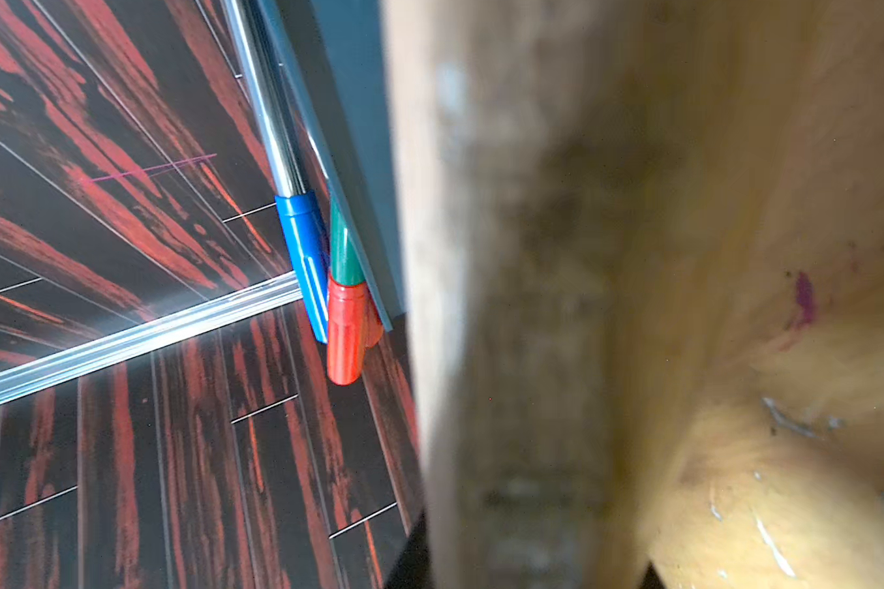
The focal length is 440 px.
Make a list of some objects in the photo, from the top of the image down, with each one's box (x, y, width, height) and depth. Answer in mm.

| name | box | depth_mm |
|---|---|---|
| green pole with red handle | [327, 197, 55, 188] | 295 |
| wooden board | [274, 303, 121, 230] | 789 |
| wooden board | [223, 314, 74, 106] | 836 |
| wooden board | [362, 316, 61, 216] | 846 |

